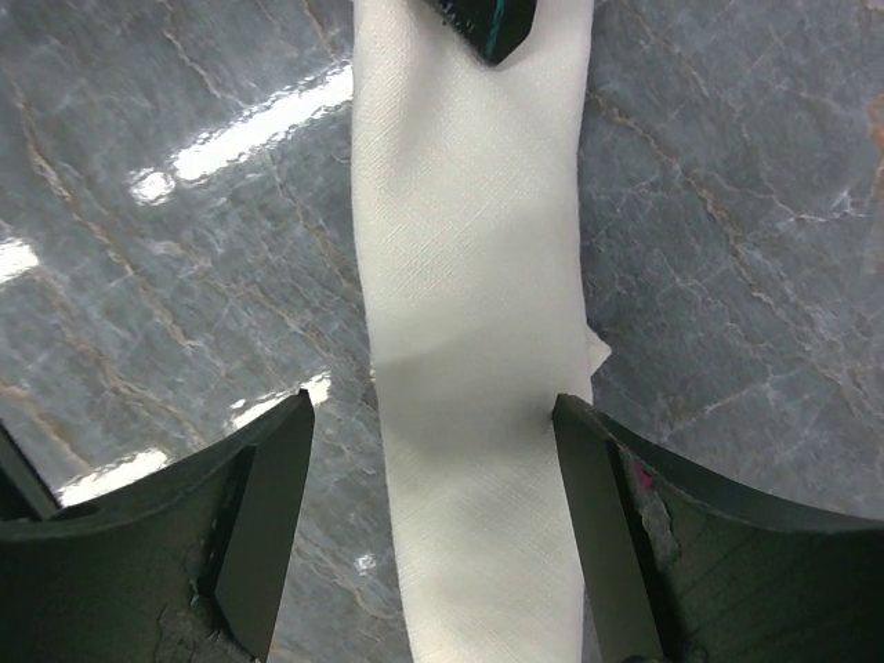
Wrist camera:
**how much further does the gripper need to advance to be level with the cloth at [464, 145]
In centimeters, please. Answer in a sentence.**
Depth-wise, along the approach, the cloth at [464, 145] lies in front of the fingers by 5.0 cm.

